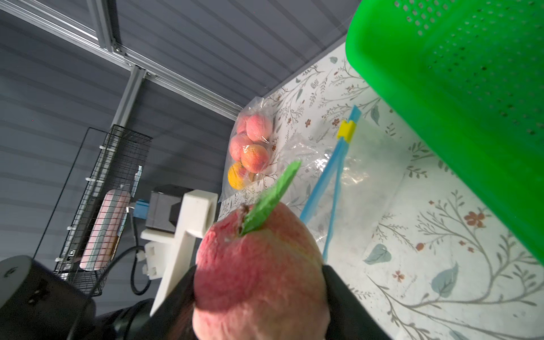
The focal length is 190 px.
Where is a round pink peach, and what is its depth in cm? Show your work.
Pixel: (259, 124)
Opposite edges: (258, 141), (259, 114)
Apparent size = √((259 − 258)² + (141 − 114)²) = 27 px
True size ≈ 6.5 cm
Distance = focal length × true size ÷ apparent size = 190 × 6.5 ÷ 27 = 45.7 cm
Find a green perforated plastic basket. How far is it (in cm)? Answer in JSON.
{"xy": [450, 58], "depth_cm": 21.4}
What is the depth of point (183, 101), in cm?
70.6
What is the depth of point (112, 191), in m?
0.455
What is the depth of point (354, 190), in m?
0.274
